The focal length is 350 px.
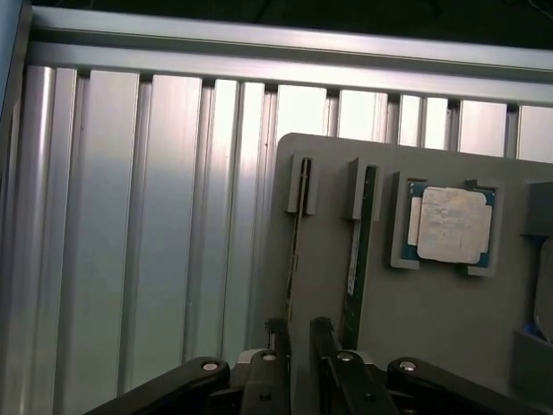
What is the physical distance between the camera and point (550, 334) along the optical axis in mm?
200

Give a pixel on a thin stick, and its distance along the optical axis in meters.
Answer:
(298, 225), 0.195 meters

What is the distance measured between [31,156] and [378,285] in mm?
232

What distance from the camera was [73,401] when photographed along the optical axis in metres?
0.219

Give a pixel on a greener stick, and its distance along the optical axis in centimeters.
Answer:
(358, 250), 20.2 centimeters

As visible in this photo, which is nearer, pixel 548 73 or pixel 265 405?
pixel 265 405

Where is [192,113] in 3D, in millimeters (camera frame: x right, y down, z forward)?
(-54, -60, 224)

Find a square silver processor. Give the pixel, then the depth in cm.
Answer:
(450, 225), 20.6 cm

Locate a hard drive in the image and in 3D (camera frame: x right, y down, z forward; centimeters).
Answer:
[551, 300], at (16.0, 5.4, 20.2)

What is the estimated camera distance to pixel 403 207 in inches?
8.22

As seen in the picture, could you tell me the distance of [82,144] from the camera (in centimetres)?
22.2

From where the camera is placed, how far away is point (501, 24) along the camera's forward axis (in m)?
1.089

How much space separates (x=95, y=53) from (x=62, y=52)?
2.1 cm

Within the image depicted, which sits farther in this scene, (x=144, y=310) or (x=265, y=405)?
(x=144, y=310)

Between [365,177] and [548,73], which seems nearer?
[365,177]

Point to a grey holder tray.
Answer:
(421, 331)

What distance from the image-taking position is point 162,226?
0.222 m

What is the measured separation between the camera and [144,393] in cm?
8.4

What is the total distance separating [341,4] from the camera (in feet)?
3.521

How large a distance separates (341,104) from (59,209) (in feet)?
0.626

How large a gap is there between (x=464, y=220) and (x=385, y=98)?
0.090 m

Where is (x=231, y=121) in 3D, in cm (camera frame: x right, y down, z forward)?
(-2.9, -5.5, 22.5)
